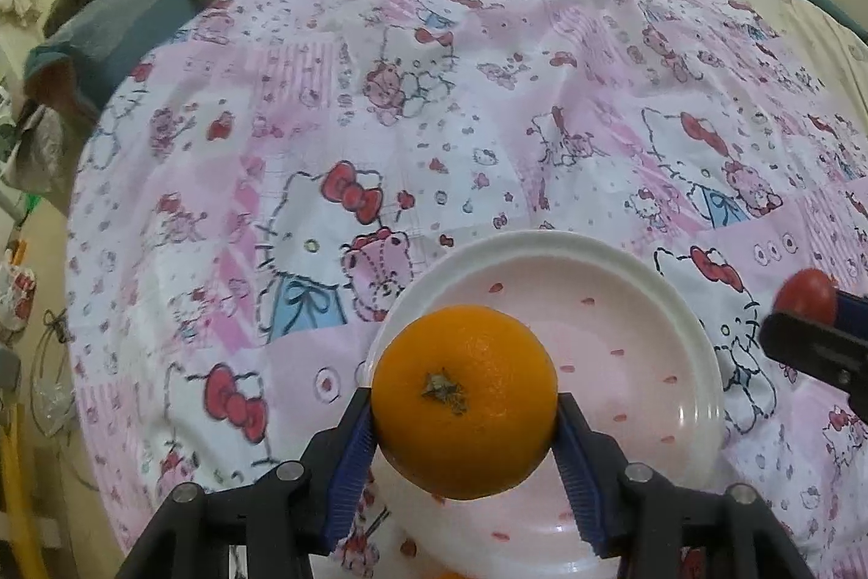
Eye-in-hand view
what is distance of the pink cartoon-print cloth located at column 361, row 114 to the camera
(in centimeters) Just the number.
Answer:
29.0
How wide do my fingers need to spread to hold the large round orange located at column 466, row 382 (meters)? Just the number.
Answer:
0.053
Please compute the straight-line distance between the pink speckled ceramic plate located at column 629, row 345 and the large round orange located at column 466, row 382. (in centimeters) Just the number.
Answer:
15.6
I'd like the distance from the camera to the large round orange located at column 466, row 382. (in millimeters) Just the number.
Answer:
97
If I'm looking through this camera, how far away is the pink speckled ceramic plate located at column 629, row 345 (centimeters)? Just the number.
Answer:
21.5
